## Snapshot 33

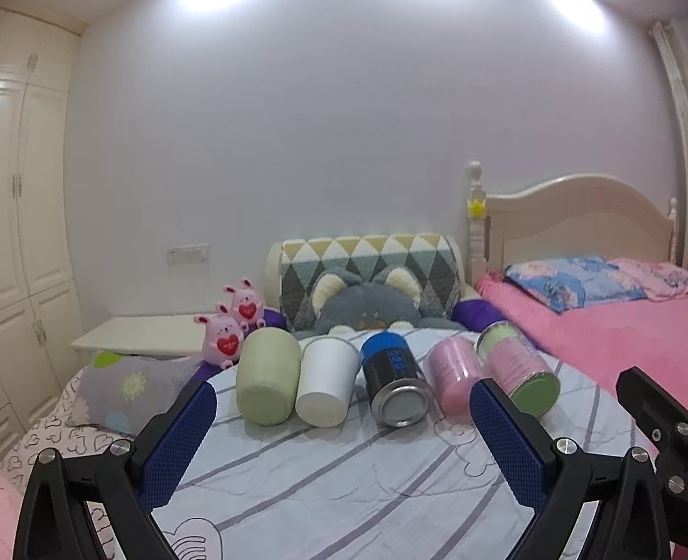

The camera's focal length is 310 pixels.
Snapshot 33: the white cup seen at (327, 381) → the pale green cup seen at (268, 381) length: 5.8 centimeters
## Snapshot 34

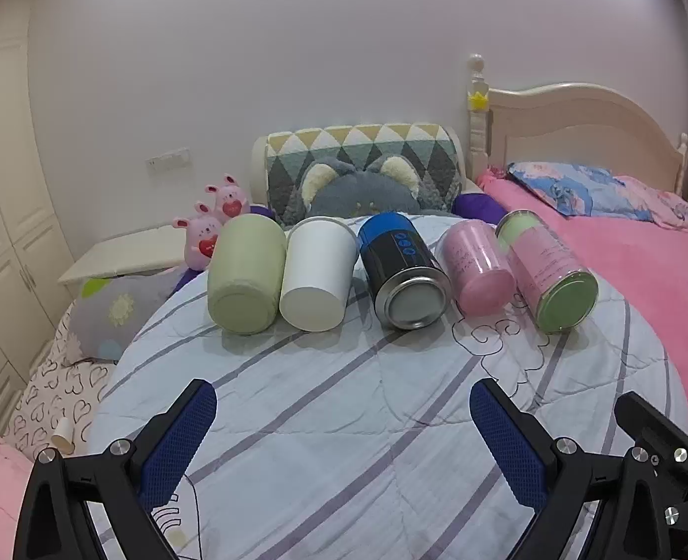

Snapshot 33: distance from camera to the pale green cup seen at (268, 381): 28.7 centimeters
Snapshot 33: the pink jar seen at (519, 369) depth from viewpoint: 26.0 centimeters
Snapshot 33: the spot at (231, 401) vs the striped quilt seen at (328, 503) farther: the spot at (231, 401)
